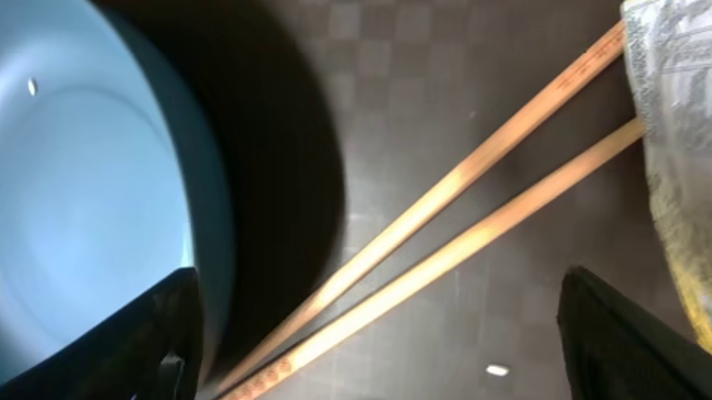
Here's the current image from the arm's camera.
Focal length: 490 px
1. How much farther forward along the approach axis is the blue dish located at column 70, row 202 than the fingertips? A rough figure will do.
Estimated 11 cm.
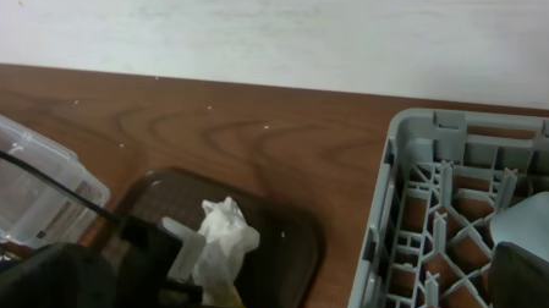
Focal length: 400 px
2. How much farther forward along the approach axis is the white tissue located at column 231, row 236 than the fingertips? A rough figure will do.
Estimated 27 cm.
